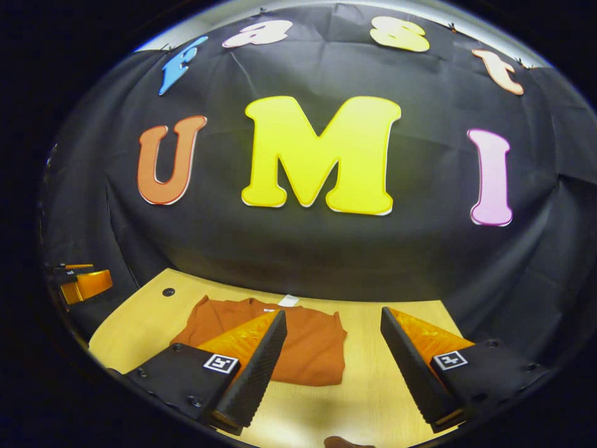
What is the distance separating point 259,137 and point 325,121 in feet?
0.55

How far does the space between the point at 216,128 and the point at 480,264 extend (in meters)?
0.92

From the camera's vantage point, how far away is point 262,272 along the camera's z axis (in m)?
0.60

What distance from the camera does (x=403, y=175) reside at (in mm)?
411

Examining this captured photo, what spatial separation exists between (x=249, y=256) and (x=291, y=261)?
0.13m

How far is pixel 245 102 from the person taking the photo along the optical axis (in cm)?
43.4

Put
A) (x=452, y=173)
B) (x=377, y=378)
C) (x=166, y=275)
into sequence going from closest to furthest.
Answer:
(x=377, y=378) < (x=452, y=173) < (x=166, y=275)

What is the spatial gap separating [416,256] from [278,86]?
645mm

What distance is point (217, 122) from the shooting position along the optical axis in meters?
0.46

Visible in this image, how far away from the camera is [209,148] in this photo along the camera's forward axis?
0.48 meters

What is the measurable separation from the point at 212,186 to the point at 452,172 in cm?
63.0

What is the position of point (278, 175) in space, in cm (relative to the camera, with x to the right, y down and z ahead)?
(-5.1, -13.1, 47.2)

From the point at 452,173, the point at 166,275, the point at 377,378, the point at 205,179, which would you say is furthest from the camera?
the point at 166,275

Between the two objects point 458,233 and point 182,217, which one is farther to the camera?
point 182,217

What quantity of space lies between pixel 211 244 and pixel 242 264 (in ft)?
0.39

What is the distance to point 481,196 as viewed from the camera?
0.36m

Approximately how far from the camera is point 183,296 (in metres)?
0.60

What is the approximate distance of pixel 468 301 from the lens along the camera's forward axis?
48.6 cm

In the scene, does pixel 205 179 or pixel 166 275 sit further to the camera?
pixel 166 275

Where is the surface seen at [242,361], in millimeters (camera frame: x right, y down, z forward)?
(-31, 74, 73)

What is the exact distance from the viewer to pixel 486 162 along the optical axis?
335 mm

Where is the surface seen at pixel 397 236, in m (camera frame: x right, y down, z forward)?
(0.246, 0.036, 0.458)
